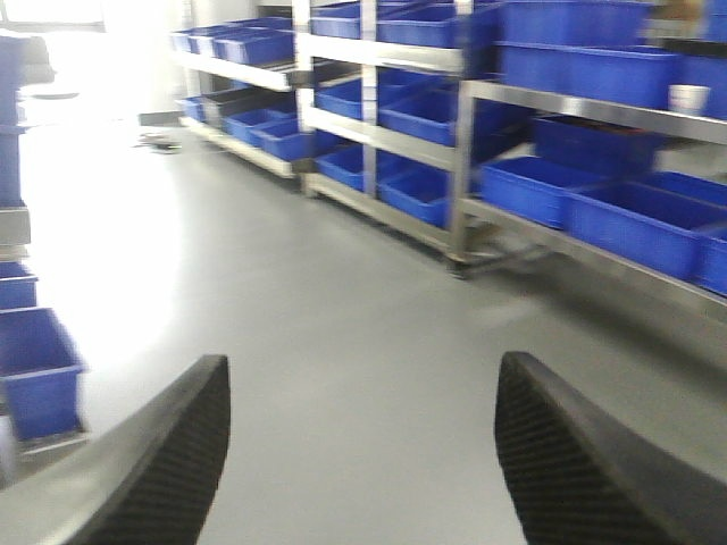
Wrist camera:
The camera is separated from the surface at (389, 166) by three hundred twelve centimetres.
In this photo, of the surface at (30, 491) and the surface at (120, 404), the one closer to the camera is the surface at (30, 491).
In terms of distance to the camera, between the surface at (510, 475) and the surface at (452, 139) the larger belongs to the surface at (452, 139).
The depth of the surface at (427, 212) is two hundred seventy-eight centimetres.
As far as I can tell, the surface at (361, 204) is three hundred twenty-four centimetres from the camera.
A string stretched from the surface at (361, 204) to the surface at (427, 212) would measure fifty-seven centimetres.
distance from the surface at (30, 491) to the surface at (389, 166) is roughly three hundred ten centimetres
